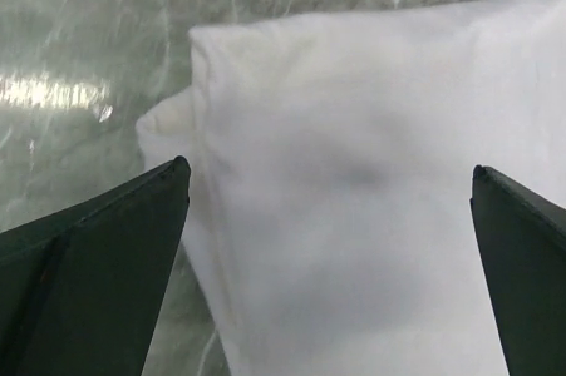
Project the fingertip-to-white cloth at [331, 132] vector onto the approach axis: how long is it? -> Roughly 6.3 cm ahead of the tips.
